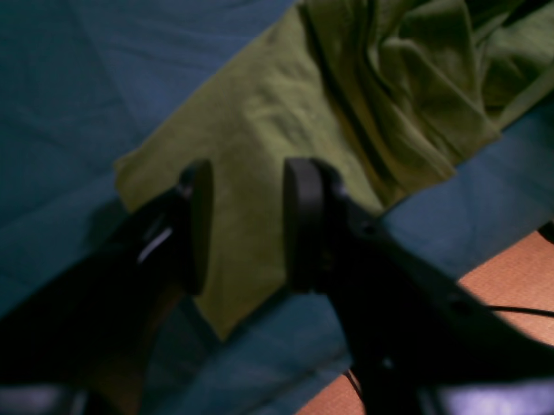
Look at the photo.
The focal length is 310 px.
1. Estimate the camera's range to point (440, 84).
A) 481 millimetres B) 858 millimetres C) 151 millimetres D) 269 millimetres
C
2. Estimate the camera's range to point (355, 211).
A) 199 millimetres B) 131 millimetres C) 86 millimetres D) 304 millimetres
C
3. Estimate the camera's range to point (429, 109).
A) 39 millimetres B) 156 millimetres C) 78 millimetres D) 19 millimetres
B
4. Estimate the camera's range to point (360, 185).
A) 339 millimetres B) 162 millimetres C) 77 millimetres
B
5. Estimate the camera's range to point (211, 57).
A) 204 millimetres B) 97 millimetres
A
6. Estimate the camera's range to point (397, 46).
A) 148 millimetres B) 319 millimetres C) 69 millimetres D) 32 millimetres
A
